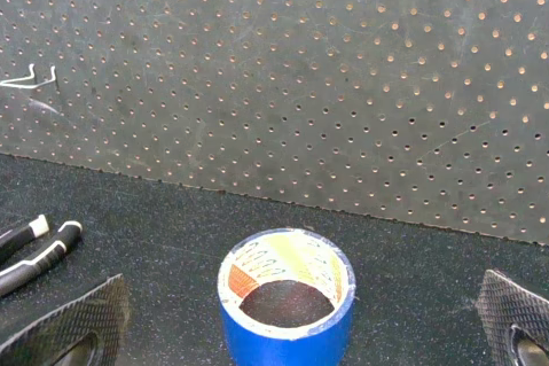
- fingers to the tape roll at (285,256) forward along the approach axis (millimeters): 149
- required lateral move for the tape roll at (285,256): left
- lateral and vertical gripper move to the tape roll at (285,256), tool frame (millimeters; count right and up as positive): [-18, -128]
